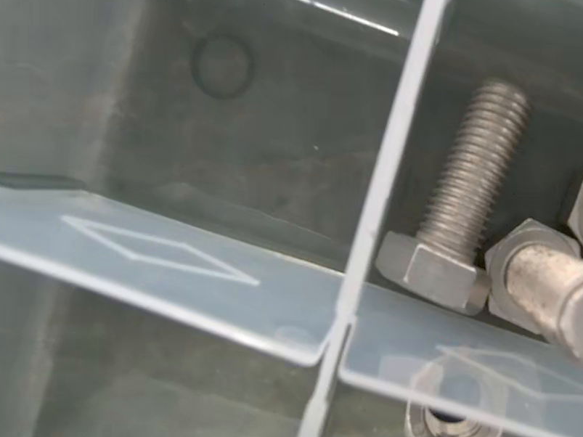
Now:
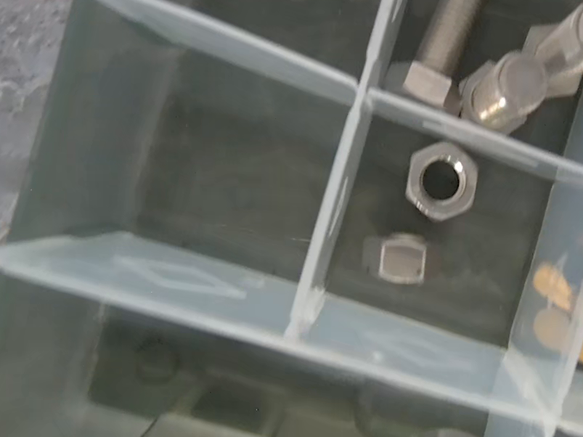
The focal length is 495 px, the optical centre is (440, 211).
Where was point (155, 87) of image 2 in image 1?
hidden
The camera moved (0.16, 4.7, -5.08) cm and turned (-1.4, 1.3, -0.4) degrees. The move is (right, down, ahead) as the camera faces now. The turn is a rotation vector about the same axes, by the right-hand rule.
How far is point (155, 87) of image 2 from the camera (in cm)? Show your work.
Same point in image 1: hidden, so can't triangulate
Depth ≈ 16.7 cm
